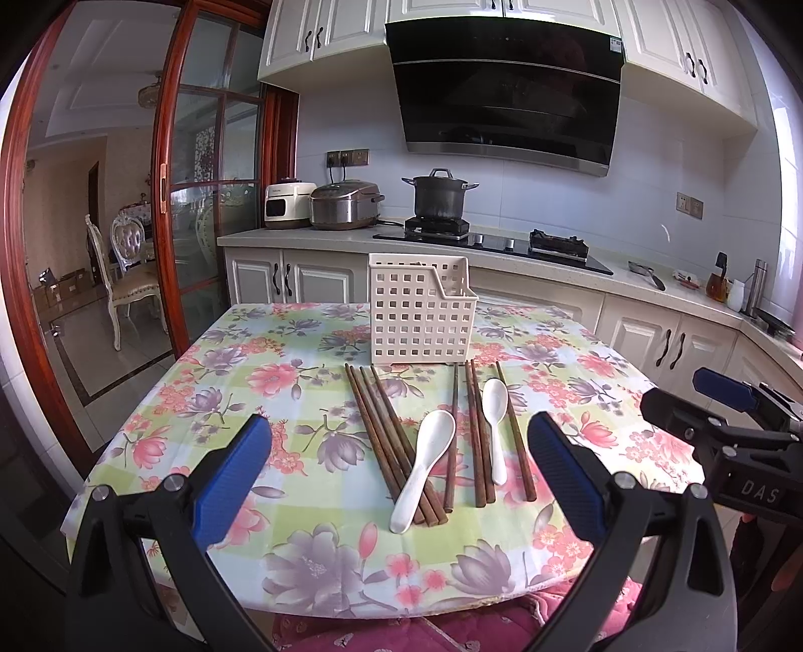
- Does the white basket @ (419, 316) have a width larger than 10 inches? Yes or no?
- no
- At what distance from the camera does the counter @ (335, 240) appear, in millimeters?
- I'd estimate 996 millimeters.
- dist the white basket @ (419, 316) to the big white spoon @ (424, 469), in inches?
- 8.5 inches
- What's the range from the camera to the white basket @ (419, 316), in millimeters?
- It's about 420 millimeters away.
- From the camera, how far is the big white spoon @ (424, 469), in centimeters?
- I'd estimate 25.6 centimeters.
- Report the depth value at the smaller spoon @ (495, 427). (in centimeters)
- 32.8 centimeters.
